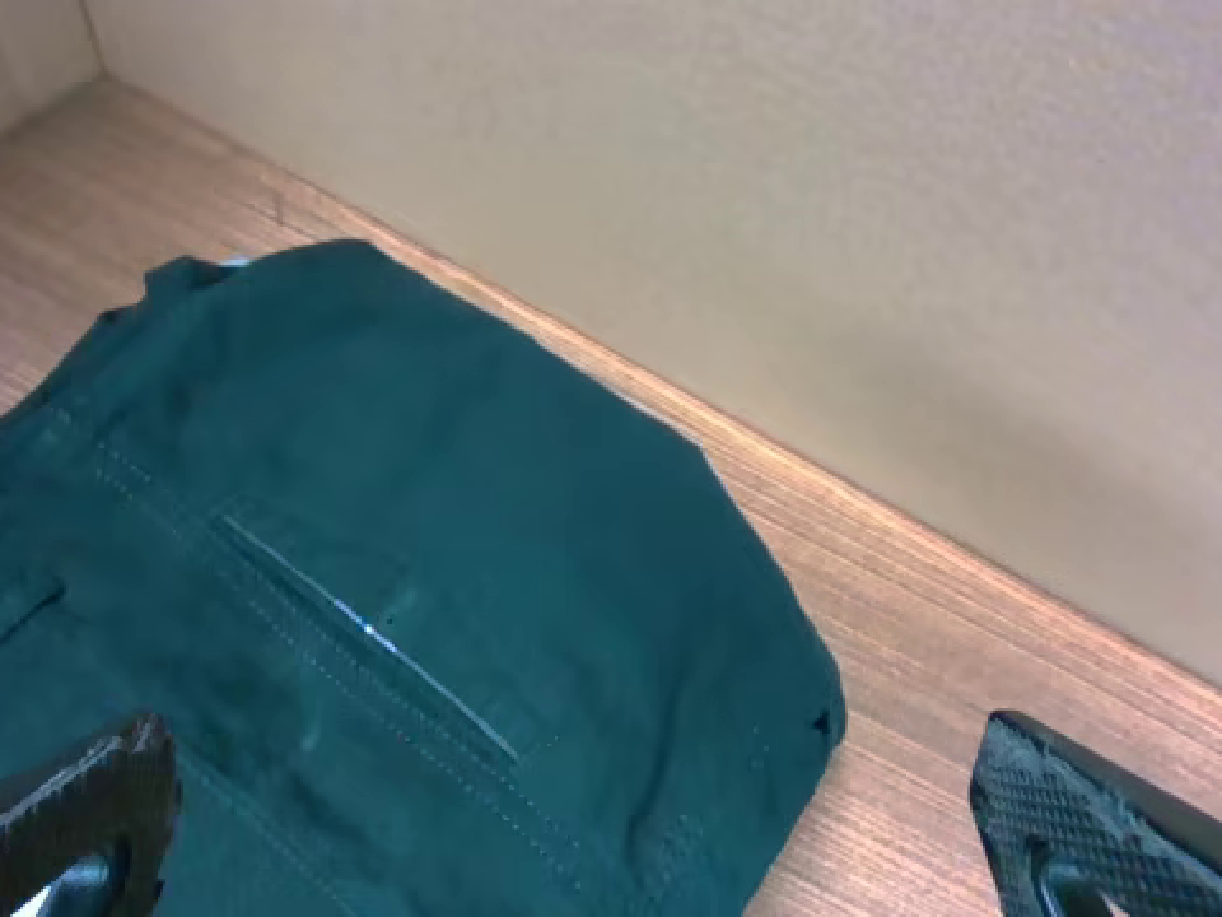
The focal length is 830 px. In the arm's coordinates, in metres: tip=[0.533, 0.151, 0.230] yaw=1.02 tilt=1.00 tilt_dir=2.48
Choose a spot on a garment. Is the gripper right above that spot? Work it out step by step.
Garment: at (316, 531)
Going straight down, the gripper lands at: (482, 865)
Error right in the image: about -0.062 m
Error up in the image: about 0.101 m
Image right, in the arm's axes = (cos(yaw), sin(yaw)) = (cos(1.02), sin(1.02)) = (0.523, 0.852)
Image up, in the arm's axes = (-sin(yaw), cos(yaw)) = (-0.852, 0.523)
Move = error right * image right + error up * image up = -0.062 * (0.523, 0.852) + 0.101 * (-0.852, 0.523) = (-0.118, 0.000) m
Target = tip + move = (0.533, 0.151) + (-0.118, 0.000) = (0.415, 0.151) m
Distance to move = sqrt((-0.118)^2 + 0.000^2) = 0.118 m
Lined up (within 0.02 m)? 0.118 >= 0.02, so no
